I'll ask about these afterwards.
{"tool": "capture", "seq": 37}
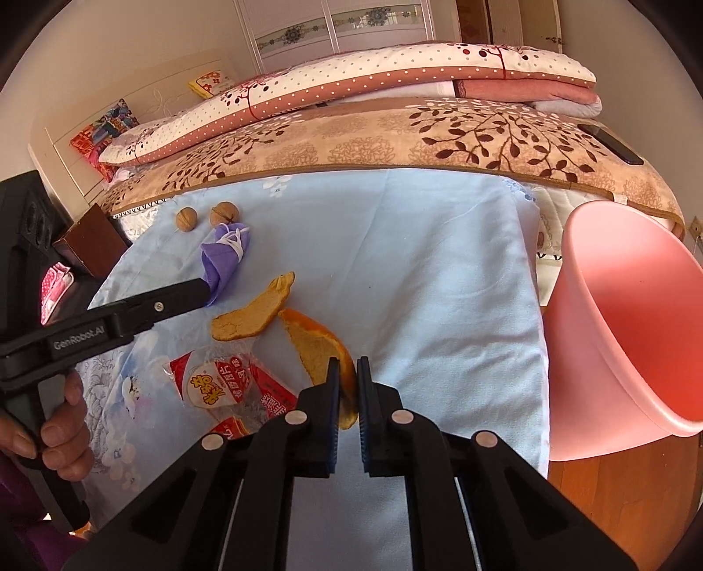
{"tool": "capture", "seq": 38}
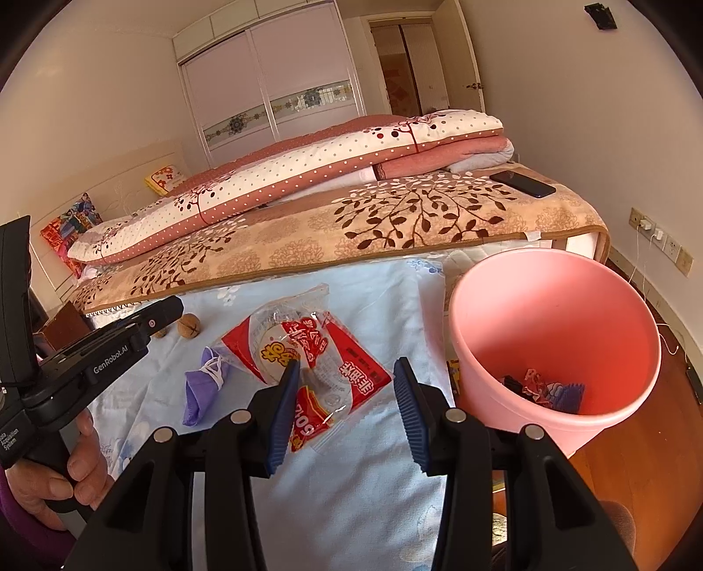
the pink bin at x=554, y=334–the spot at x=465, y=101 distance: 292.0 cm
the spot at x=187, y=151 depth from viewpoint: 204.3 cm
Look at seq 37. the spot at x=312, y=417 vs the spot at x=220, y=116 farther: the spot at x=220, y=116
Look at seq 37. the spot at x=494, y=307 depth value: 15.7 cm
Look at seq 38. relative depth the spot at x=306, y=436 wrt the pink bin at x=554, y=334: -18.6 cm
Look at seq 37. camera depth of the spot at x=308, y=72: 46.6 cm
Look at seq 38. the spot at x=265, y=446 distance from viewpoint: 6.6 cm
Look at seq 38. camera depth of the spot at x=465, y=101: 208.1 cm
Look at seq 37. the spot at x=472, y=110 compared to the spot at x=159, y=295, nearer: the spot at x=159, y=295
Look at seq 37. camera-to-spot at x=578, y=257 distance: 13.1 cm
